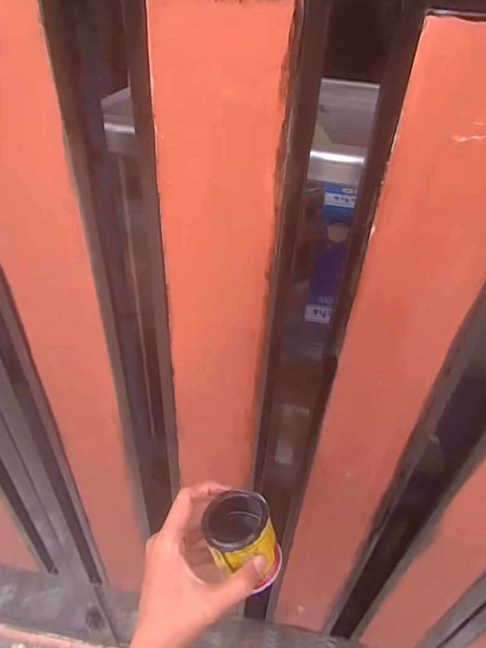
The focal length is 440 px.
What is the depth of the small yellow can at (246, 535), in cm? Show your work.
Opposite edges: (227, 490), (258, 593)
True size ≈ 9.4 cm
Size in the image = sqrt((258 - 227)^2 + (593 - 490)^2) = 108 px
Distance = focal length * true size / size in the image = 440 * 9.4 / 108 = 38.3 cm
